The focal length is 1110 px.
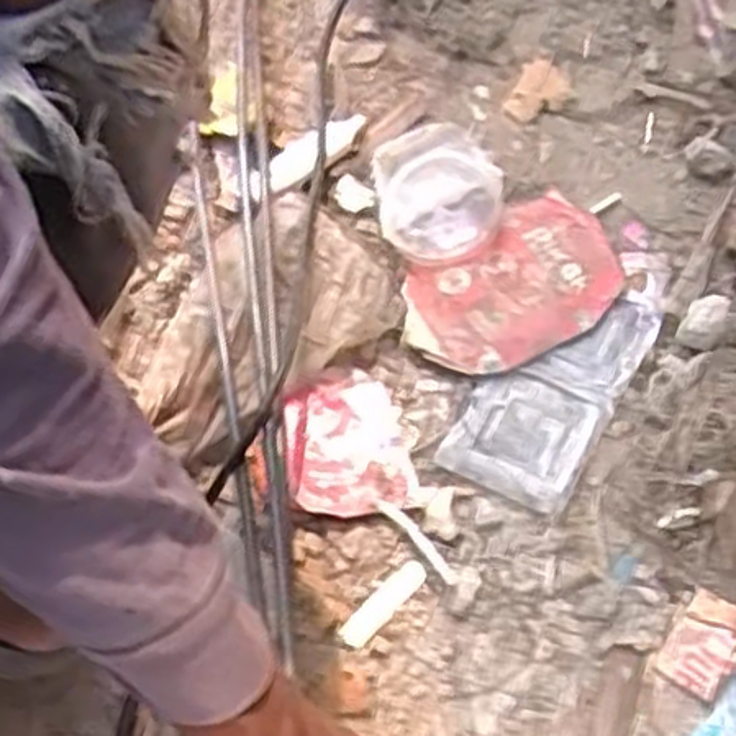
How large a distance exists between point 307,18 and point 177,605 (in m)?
0.531

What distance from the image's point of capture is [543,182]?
2.388 ft

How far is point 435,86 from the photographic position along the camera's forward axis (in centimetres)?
77.0

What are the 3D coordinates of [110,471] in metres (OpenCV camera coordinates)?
(-0.081, 0.033, 0.359)

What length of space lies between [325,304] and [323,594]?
0.174 m

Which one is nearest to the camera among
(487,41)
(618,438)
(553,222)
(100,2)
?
(100,2)

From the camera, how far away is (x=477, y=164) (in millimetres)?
694

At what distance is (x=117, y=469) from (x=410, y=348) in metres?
0.331

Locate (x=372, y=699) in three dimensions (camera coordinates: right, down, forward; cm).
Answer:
(0.3, 17.5, 57.7)

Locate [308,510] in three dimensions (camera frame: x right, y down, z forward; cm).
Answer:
(-3.2, 8.0, 61.7)

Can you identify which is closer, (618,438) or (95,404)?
(95,404)

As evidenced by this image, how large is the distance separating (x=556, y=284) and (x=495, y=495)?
0.143 metres

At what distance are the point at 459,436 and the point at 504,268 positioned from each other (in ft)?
0.379

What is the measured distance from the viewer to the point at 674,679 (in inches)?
22.76

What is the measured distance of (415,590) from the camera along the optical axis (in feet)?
1.976

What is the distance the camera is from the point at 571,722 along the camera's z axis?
1.882ft

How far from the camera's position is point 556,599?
60.1cm

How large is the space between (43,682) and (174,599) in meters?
0.250

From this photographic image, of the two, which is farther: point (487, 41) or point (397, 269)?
point (487, 41)

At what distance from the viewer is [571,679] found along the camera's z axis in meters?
0.585

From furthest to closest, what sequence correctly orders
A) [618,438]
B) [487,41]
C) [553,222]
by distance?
[487,41] > [553,222] > [618,438]

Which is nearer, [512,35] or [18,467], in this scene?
[18,467]

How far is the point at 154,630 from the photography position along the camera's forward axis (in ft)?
1.206
